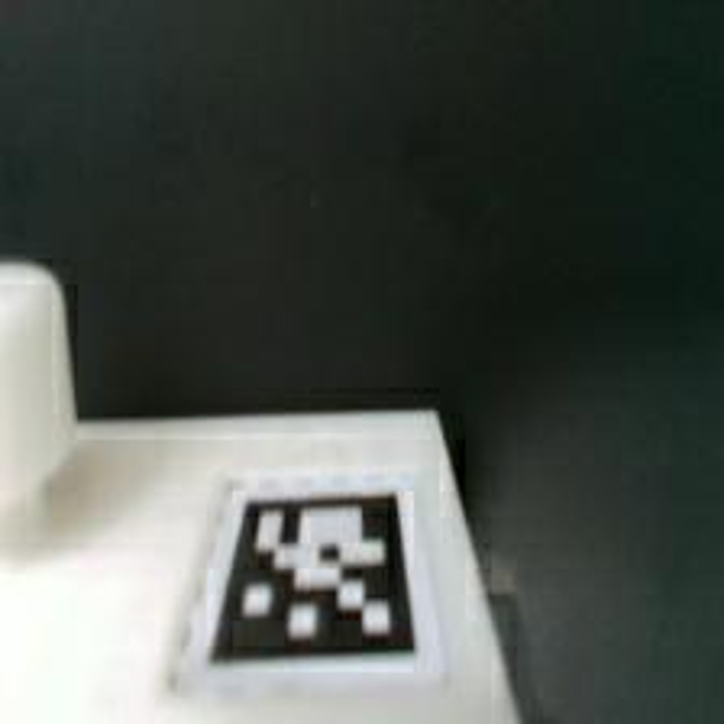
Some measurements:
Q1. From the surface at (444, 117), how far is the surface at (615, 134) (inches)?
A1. 1.1

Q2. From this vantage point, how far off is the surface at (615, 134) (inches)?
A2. 3.2

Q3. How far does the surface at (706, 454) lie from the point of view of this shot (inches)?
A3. 3.6

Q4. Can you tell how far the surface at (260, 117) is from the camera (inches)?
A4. 3.0

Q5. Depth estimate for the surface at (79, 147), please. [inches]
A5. 3.0

